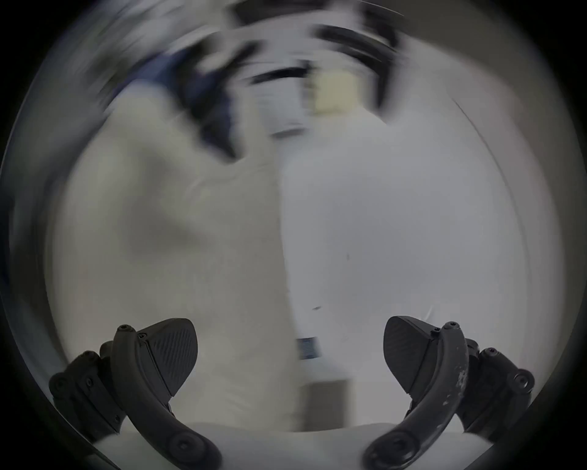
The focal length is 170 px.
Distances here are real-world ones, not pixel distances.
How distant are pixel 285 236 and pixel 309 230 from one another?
0.634 ft

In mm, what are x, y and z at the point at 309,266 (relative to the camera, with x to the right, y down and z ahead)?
(117, 221, 1241)

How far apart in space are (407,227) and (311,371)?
1242 millimetres

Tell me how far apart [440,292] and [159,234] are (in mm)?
1573

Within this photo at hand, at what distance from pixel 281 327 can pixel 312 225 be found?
76.3 cm

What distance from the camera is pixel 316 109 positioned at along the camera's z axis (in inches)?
62.17

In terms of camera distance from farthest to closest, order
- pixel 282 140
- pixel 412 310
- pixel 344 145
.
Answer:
1. pixel 282 140
2. pixel 344 145
3. pixel 412 310

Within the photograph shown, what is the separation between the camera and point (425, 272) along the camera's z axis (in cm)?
100.3

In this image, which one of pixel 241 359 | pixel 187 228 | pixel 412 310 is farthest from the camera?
pixel 412 310

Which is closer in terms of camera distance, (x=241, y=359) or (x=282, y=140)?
(x=241, y=359)

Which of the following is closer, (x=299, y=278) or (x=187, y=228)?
(x=187, y=228)

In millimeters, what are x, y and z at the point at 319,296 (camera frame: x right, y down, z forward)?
(185, 437, 1181)

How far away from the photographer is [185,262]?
0.380m

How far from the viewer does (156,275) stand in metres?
0.290

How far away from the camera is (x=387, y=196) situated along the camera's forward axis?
3.906ft

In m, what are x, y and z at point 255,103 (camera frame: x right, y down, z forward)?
(-0.301, -1.048, 1.101)

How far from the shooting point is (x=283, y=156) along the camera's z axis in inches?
59.55

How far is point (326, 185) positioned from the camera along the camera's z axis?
1340mm

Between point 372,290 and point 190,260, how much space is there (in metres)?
1.119

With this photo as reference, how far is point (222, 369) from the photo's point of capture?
35.6cm

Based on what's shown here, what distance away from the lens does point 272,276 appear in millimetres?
891

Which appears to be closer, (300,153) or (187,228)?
(187,228)

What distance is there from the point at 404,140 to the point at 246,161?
142.1 centimetres
